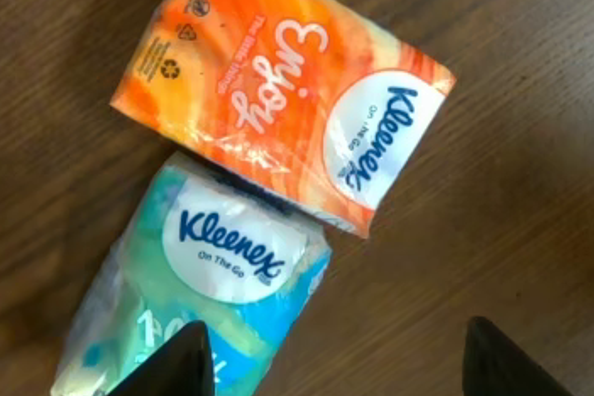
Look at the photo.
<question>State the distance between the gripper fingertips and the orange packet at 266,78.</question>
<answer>Approximately 0.069 meters</answer>
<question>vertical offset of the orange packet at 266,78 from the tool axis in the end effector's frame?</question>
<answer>0.029 meters up</answer>
